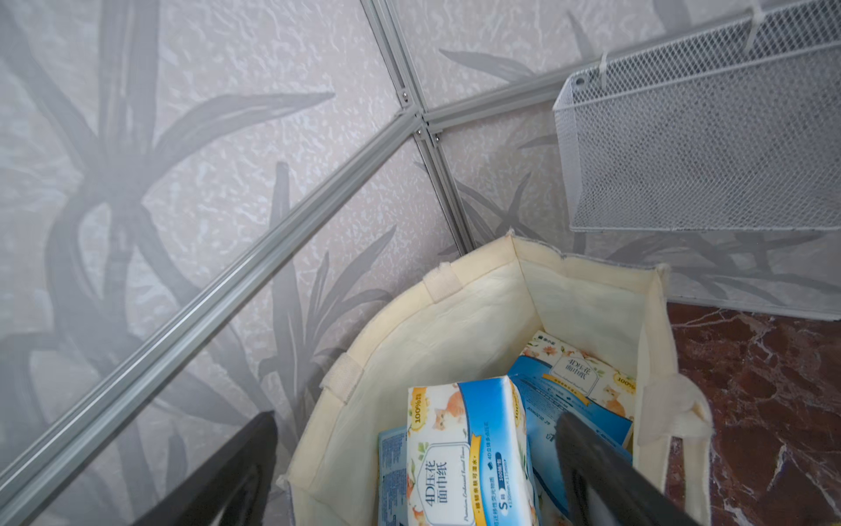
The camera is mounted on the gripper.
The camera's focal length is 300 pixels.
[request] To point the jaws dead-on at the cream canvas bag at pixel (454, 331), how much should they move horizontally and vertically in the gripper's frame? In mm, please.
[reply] right 46 millimetres, down 161 millimetres
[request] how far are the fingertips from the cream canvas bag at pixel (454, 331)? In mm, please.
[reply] 293 millimetres
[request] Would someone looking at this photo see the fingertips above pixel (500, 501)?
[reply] yes
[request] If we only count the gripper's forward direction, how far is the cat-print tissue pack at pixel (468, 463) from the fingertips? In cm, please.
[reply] 6.4 centimetres
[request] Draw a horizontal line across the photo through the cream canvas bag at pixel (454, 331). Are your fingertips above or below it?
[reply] below
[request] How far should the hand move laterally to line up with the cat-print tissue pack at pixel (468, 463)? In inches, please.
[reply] right 1.4 inches
